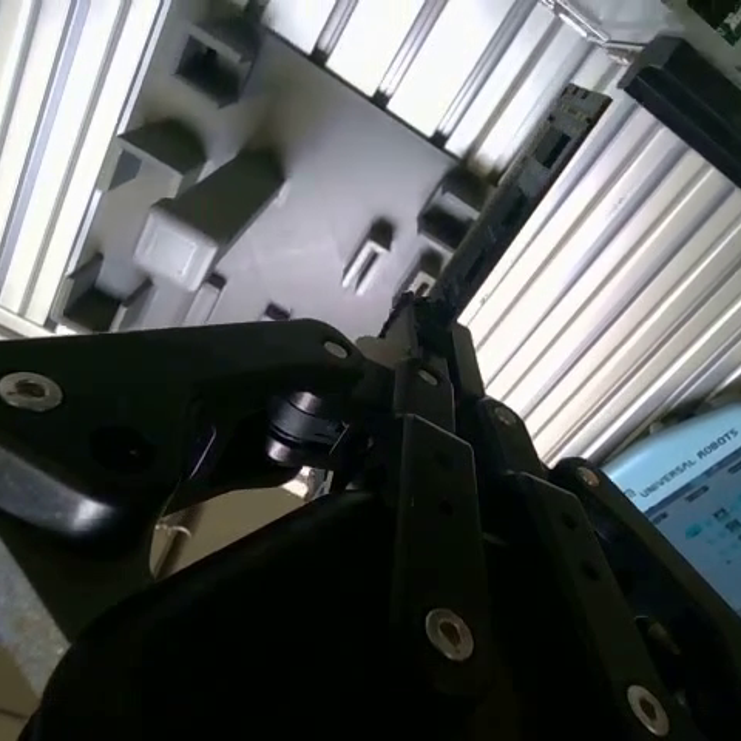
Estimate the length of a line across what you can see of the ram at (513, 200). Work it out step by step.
Actual size ≈ 6.0 cm
Edges: (445, 299), (590, 91)
Apparent size = √((590 - 445)² + (299 - 91)²) = 254 px
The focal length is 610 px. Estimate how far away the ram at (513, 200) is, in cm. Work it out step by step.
Distance from the camera = focal length × actual size / apparent size = 610 × 6.0 / 254 = 14.4 cm
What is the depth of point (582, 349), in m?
0.418
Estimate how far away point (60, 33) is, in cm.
32.8
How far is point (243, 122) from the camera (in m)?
0.344
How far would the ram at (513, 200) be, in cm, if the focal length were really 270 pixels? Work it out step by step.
Distance from the camera = focal length × actual size / apparent size = 270 × 6.0 / 254 = 6.4 cm
